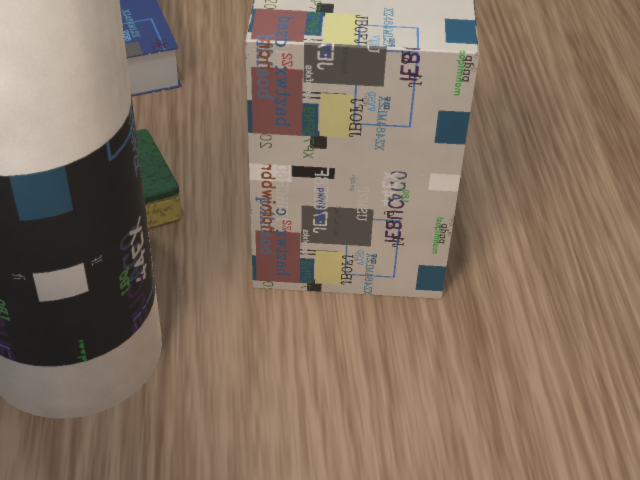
The estimated distance from the box at (357, 141) to the point at (166, 364) is 0.149 m.
As the crow flies, the point at (439, 139) to the point at (340, 205) is 0.064 m.
The image puts the point at (370, 140) at a depth of 0.496 m.
Between the point at (94, 241) and the point at (166, 364), the nearer to the camera turns out to be the point at (94, 241).
The box at (357, 141) sits 0.497 m from the camera.
The distance from the camera to the point at (439, 139) is 0.494 m.
Relative to the camera, the point at (340, 205) sits at a depth of 0.526 m.
Measured from the camera, the point at (322, 230) is 0.539 m away.
